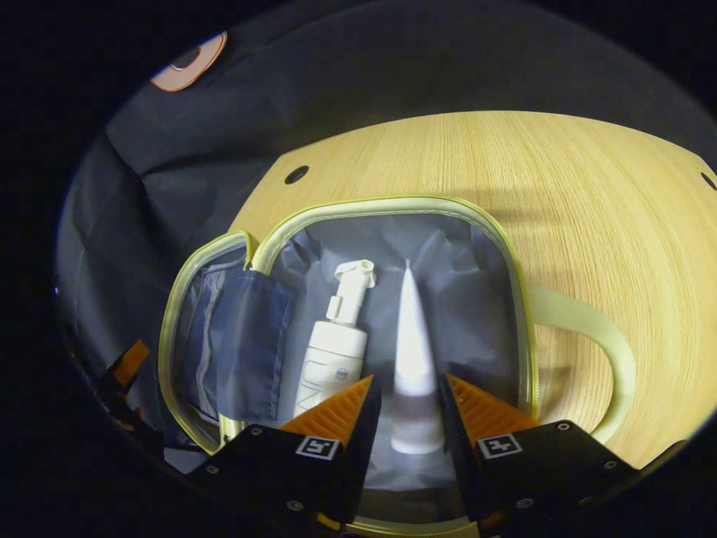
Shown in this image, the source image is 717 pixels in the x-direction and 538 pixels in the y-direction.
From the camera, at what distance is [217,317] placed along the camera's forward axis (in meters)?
0.250

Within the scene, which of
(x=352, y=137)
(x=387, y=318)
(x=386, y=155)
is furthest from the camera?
(x=352, y=137)

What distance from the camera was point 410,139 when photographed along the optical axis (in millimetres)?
318

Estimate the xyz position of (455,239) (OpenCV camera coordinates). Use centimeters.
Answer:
(6.6, -2.4, 15.6)

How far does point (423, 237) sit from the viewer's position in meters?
0.168

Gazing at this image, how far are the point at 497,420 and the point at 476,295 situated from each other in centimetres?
10.1

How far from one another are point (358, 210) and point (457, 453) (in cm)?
17.9

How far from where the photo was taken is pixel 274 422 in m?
0.169

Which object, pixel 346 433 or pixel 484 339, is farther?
pixel 484 339

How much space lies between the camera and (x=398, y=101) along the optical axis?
30.8cm

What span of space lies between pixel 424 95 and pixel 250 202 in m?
0.397

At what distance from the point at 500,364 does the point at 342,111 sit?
0.470m

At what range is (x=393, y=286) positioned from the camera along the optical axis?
0.193 metres

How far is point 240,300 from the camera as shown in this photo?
0.618 ft

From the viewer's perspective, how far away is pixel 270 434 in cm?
7.0

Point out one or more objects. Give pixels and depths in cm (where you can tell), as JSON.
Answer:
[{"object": "wooden table", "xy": [620, 209]}, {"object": "open suitcase", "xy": [403, 217], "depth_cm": 16.3}, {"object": "pump bottle", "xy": [334, 347], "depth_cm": 16.2}]

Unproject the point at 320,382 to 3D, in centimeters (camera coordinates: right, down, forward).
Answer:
(-3.0, 8.9, 15.0)

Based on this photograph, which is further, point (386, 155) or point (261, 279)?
point (386, 155)
